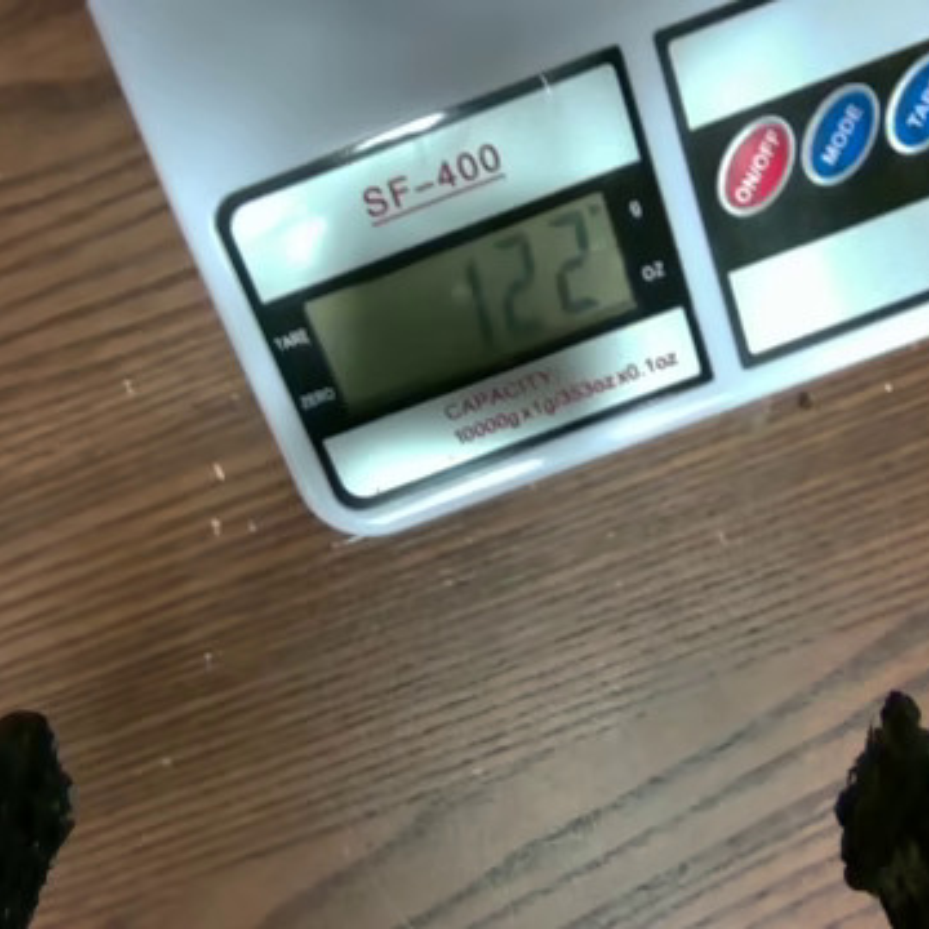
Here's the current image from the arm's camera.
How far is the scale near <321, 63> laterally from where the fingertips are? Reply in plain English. Centering the tool tip on the scale near <321, 63> calls for a sideways translation of 2.3 centimetres left.
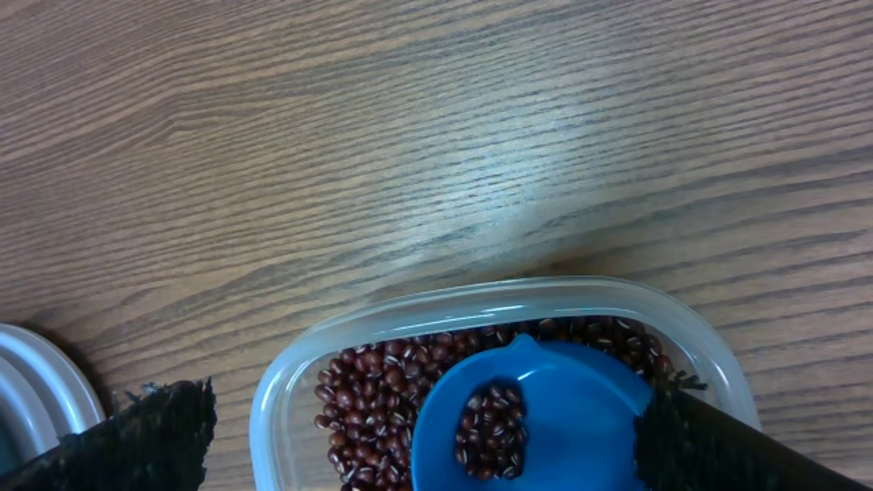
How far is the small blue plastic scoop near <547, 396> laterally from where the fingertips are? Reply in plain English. Centering the tool tip on the small blue plastic scoop near <547, 396> calls for a sideways translation of 4.5 centimetres right.
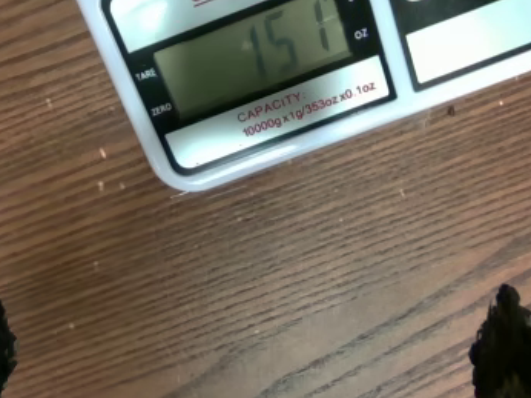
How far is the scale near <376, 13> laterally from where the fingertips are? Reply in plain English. Centering the tool tip on the scale near <376, 13> calls for a sideways translation of 3.4 centimetres right.
